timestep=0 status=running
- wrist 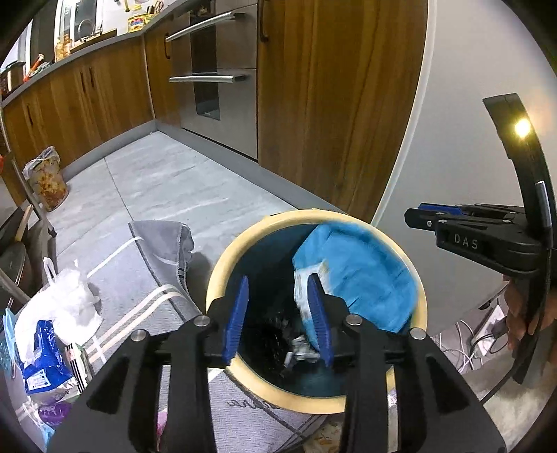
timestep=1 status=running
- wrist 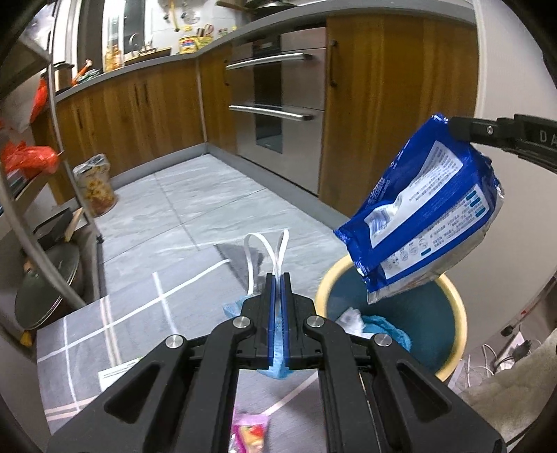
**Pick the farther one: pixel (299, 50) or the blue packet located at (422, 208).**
That's pixel (299, 50).

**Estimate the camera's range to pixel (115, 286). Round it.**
Depth: 0.58 metres.

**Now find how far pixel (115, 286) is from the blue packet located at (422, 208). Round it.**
0.84 metres or so.

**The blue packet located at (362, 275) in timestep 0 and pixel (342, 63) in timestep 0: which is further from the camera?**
Probably pixel (342, 63) in timestep 0.

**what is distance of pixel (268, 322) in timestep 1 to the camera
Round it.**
0.08 metres.

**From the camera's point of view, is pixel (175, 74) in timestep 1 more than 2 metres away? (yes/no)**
no

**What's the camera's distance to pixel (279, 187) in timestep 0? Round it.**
Looks like 0.70 metres.

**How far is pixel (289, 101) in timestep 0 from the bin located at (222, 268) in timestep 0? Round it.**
0.44 metres or so.

